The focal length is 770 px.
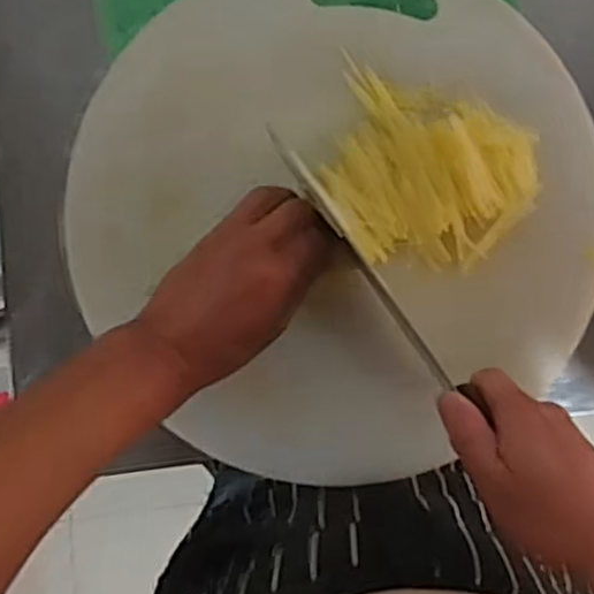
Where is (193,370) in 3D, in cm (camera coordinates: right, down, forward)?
(-5.5, 3.9, 47.6)

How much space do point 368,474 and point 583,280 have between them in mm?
205

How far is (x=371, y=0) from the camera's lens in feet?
1.78

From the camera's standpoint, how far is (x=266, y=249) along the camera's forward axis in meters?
0.47

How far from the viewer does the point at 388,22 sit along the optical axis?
546 millimetres

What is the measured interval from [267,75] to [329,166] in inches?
3.39

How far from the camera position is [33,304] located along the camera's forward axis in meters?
0.58

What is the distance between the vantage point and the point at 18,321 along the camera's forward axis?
0.58 m

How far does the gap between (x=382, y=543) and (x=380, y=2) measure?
1.196 ft

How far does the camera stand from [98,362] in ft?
1.50

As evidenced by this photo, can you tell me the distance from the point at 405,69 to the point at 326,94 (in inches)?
2.43

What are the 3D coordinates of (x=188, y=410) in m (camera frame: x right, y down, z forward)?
(-0.066, 0.071, 0.551)

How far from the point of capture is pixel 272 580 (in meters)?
0.48

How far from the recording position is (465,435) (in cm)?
43.0

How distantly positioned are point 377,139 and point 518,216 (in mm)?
114

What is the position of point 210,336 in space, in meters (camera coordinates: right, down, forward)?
(-0.046, 0.020, 0.474)

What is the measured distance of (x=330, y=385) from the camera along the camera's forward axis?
0.55 metres

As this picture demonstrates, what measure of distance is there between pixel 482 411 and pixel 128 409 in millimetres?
192
